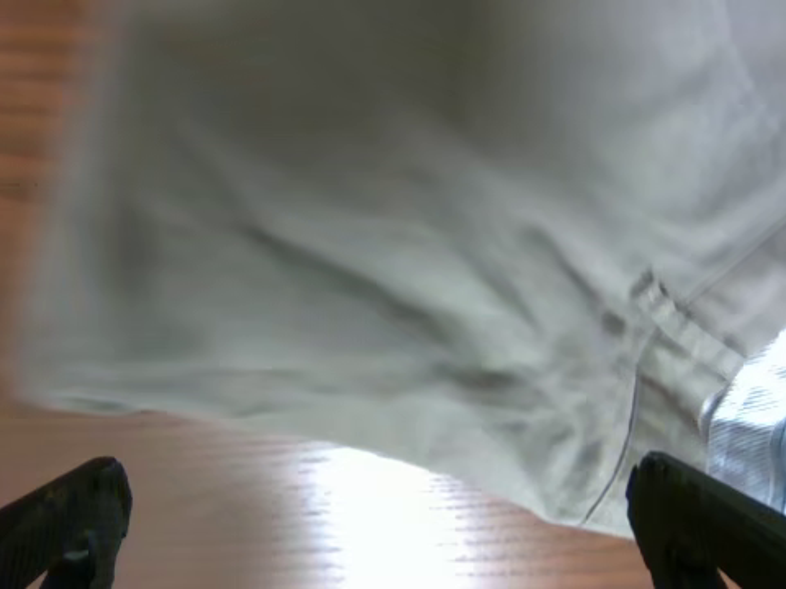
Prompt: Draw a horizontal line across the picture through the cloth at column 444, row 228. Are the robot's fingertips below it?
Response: Yes.

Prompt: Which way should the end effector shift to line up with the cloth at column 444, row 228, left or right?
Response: Right for the cloth.

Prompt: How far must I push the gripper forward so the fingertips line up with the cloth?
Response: About 121 millimetres, forward only.

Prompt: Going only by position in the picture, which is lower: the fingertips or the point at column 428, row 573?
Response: In the picture, the point at column 428, row 573 appears lower than the fingertips.

